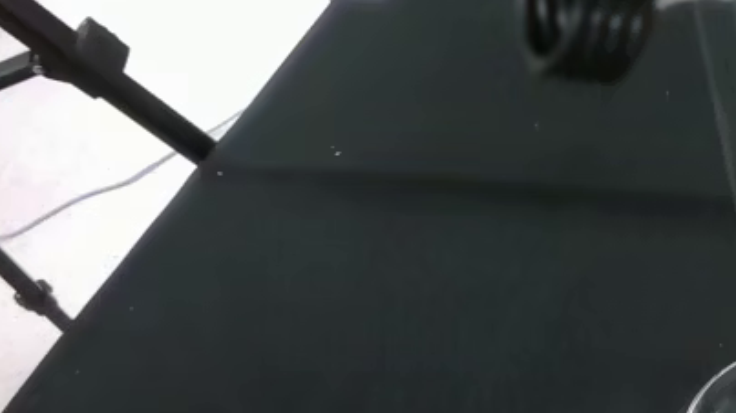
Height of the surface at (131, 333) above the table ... 0.0 cm
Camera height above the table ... 37.9 cm
